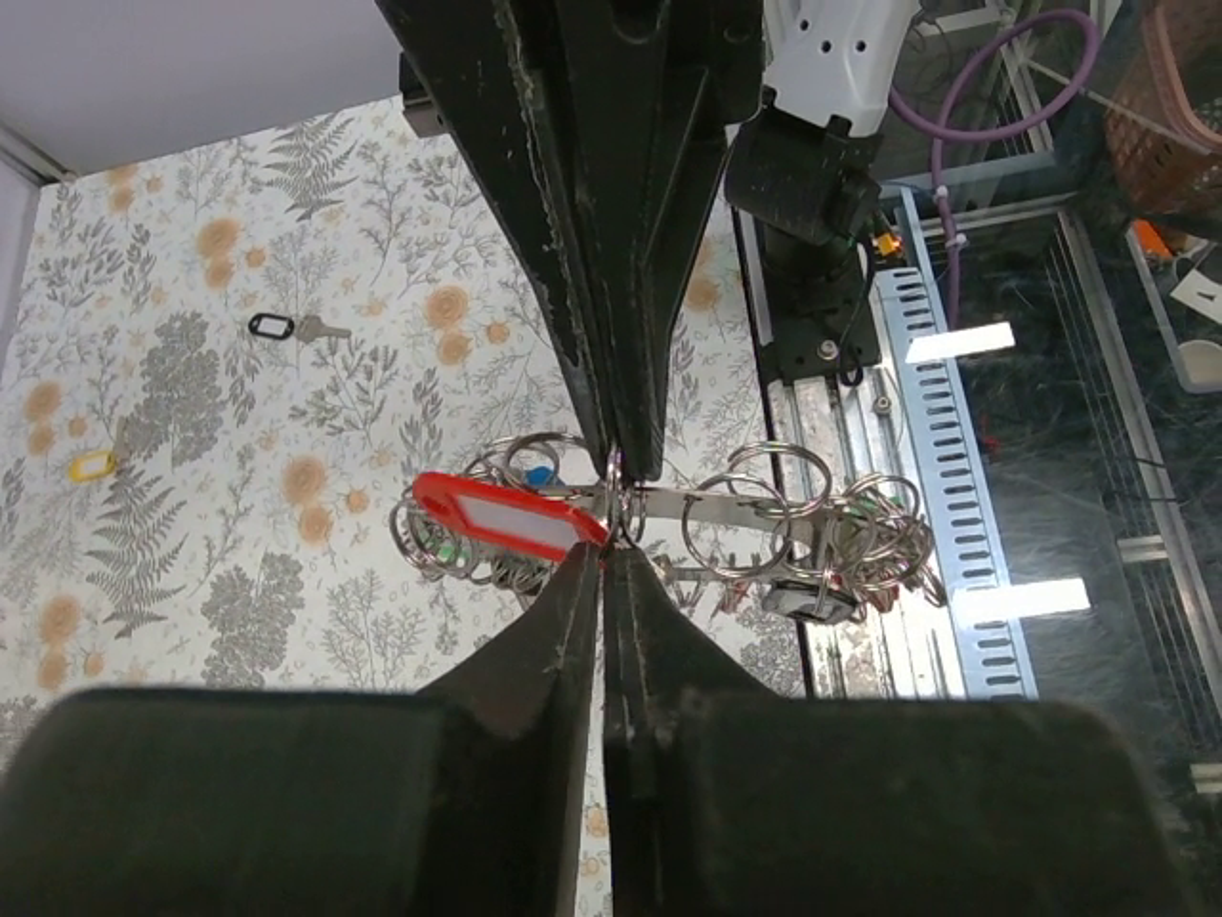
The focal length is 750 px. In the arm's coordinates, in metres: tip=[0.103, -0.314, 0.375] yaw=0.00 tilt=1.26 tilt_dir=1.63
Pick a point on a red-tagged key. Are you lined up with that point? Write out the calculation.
Red-tagged key: at (527, 524)
Going straight down, the gripper lands at: (720, 697)
Error right in the picture ≈ -0.013 m
Error up in the picture ≈ 0.008 m
Picture right, in the arm's axes = (cos(yaw), sin(yaw)) = (cos(0.00), sin(0.00)) = (1.000, 0.000)
Picture up, in the arm's axes = (-sin(yaw), cos(yaw)) = (0.000, 1.000)
Move = error right · picture right + error up · picture up = -0.013 · (1.000, 0.000) + 0.008 · (0.000, 1.000) = (-0.013, 0.008) m
Goal = tip + move = (0.103, -0.314) + (-0.013, 0.008) = (0.090, -0.306) m
Length of the move = √((-0.013)² + 0.008²) = 0.015 m
Lined up (within 0.02 m)? 0.015 < 0.02, so yes
